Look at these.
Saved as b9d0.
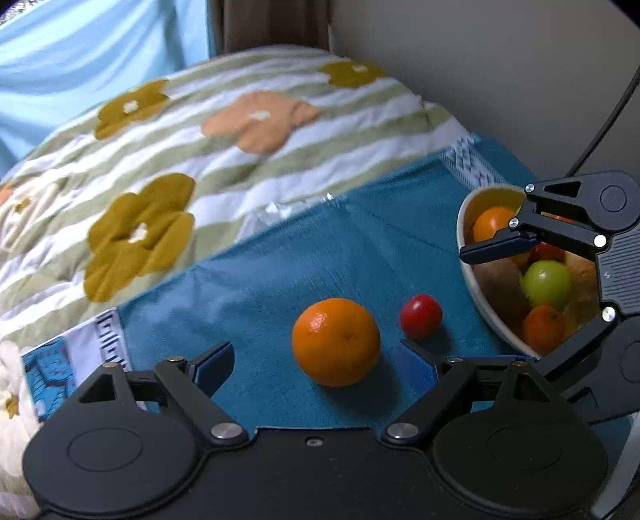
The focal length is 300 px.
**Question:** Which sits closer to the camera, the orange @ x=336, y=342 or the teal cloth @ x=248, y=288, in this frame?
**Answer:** orange

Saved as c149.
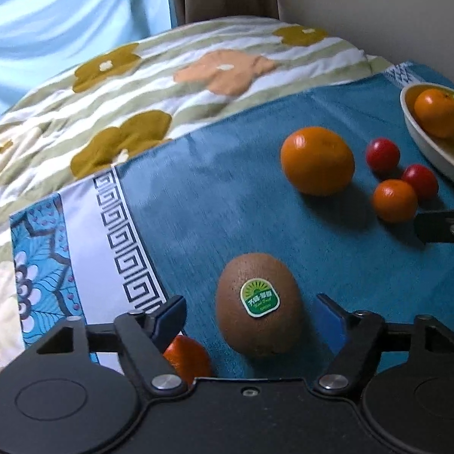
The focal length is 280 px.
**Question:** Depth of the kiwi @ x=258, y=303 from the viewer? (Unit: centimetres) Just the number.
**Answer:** 14.2

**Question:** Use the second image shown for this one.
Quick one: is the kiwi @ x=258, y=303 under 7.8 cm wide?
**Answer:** yes

